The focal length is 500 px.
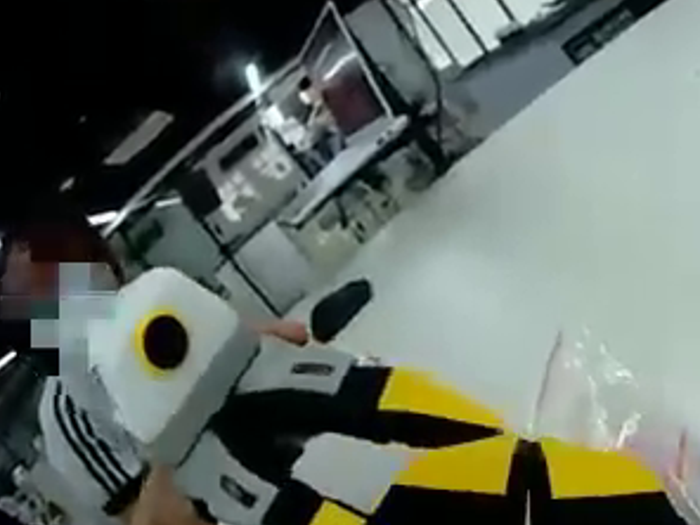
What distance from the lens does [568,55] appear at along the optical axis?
2.08 metres

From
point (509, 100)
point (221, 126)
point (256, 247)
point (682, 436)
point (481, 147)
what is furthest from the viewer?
point (221, 126)

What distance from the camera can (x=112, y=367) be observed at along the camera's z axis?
204 millimetres

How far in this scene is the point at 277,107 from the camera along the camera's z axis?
19.215 ft

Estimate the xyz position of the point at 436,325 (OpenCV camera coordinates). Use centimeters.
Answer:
(7.5, 5.6, 43.8)

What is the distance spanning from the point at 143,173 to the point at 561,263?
628.6 centimetres

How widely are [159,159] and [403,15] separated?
137.14 inches

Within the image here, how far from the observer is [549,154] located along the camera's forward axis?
1.935ft

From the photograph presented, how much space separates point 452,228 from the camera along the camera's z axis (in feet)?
2.03

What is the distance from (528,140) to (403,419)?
63.8cm

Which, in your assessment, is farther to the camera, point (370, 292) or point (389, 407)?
point (370, 292)

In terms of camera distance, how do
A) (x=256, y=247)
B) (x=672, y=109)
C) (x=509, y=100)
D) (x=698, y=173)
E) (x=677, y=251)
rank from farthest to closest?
(x=256, y=247)
(x=509, y=100)
(x=672, y=109)
(x=698, y=173)
(x=677, y=251)

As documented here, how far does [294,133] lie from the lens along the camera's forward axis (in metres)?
5.89

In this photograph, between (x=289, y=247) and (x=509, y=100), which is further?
(x=289, y=247)

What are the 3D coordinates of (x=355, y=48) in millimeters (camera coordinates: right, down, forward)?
(-5, -356, 793)

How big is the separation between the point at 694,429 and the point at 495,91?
301.5cm

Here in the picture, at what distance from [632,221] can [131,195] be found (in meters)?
6.38

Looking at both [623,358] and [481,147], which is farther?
[481,147]

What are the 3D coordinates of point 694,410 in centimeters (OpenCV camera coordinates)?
(14.5, 7.1, 17.5)

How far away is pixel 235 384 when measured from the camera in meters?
0.24

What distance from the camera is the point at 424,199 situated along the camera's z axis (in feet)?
2.83

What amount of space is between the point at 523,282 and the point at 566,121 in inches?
15.44

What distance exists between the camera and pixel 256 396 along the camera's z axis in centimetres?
23.1
